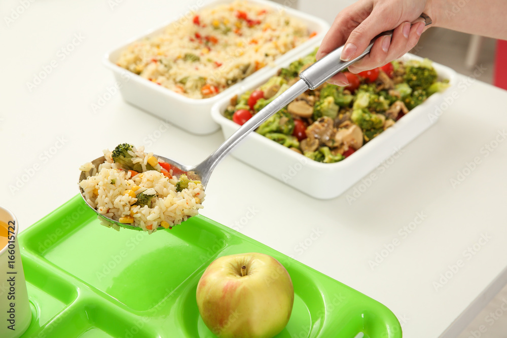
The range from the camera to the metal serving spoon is 55.0 centimeters.
